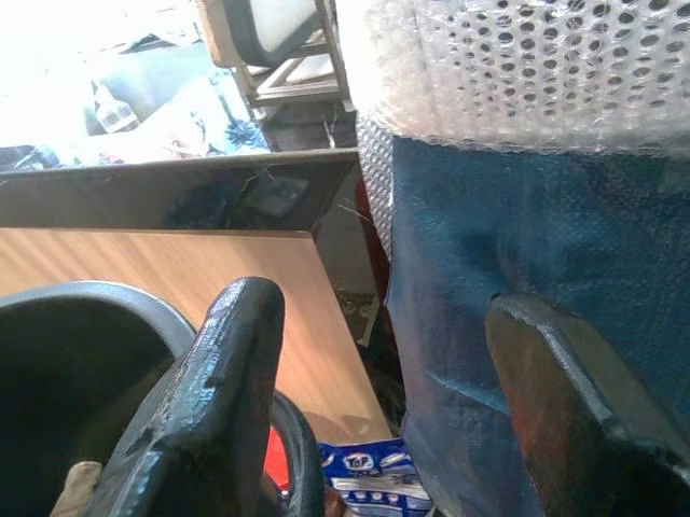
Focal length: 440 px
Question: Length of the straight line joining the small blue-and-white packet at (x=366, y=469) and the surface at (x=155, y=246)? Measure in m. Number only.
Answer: 0.480

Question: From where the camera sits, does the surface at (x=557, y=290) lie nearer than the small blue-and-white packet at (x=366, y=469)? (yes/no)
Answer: Yes.

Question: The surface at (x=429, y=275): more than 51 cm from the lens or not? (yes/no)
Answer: No.

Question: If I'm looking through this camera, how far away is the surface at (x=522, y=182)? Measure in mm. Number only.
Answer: 210

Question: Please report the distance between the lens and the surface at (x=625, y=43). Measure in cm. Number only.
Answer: 14.5

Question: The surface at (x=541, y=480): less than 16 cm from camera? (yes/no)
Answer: Yes.

